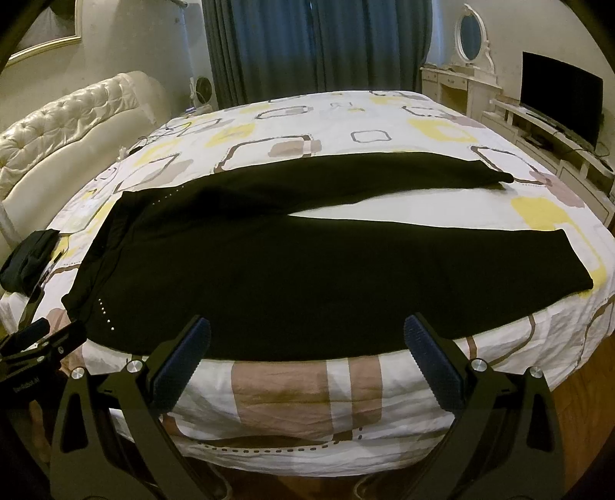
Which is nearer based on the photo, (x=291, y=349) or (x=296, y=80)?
(x=291, y=349)

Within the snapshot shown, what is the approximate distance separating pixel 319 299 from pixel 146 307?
212 mm

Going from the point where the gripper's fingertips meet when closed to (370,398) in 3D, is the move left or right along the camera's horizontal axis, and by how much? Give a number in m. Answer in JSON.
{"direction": "right", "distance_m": 0.054}

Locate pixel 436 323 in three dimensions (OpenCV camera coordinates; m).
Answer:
(0.123, 0.072, 0.194)

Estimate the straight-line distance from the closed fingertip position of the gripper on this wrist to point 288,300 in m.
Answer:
0.11

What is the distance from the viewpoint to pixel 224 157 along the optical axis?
59.3 centimetres

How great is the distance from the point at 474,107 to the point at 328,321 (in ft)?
8.19

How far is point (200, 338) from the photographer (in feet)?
0.32

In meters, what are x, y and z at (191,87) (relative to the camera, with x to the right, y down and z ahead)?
(-1.316, -1.808, 1.977)

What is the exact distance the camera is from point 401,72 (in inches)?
91.02

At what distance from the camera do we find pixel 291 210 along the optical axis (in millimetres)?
354

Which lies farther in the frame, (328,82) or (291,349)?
(328,82)

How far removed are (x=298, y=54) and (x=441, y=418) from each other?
3297 mm

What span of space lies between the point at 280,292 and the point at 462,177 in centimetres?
39.7

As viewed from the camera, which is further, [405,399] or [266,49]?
[266,49]

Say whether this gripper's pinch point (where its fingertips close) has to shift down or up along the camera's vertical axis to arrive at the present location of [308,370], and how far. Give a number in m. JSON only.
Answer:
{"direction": "down", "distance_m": 0.070}

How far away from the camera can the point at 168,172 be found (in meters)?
0.60

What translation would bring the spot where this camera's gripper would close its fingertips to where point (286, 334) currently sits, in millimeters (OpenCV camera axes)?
(-21, 45, 81)

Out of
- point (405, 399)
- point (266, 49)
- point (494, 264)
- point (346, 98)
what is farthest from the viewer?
point (266, 49)

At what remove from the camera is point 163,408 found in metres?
0.06

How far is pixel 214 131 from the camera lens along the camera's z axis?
2.881 ft

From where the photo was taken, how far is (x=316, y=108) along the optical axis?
95.8 cm

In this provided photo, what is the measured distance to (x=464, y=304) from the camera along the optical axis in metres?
0.20

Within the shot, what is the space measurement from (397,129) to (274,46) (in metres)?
2.68

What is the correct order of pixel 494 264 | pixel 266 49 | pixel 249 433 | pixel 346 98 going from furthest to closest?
pixel 266 49 → pixel 346 98 → pixel 494 264 → pixel 249 433

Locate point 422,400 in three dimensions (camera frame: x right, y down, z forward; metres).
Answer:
(0.109, 0.145, 0.170)

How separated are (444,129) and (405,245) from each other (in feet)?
2.20
